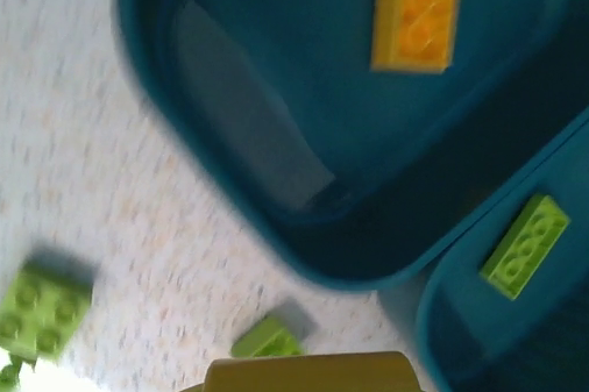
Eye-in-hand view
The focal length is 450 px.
**Would the square green brick at (41,312) get closer to the centre if the camera's view shifted right? Answer in JSON.**
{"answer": "no"}

**Is the horizontal gap from the square green brick at (41,312) to the left edge bigger than half the image width? Answer in JSON.**
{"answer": "no"}

